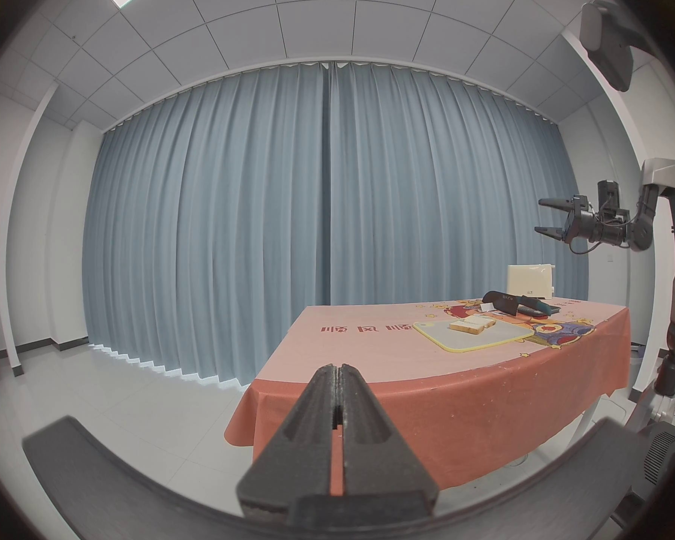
i need the depth for pixel 272,145
No need to be exact.
1.3 meters
What's the distance from my viewpoint to pixel 178,309? No need to be exact.
1.3 meters
Relative to the camera, is pixel 295,342 nearer than pixel 233,114? Reply YES or NO.
YES
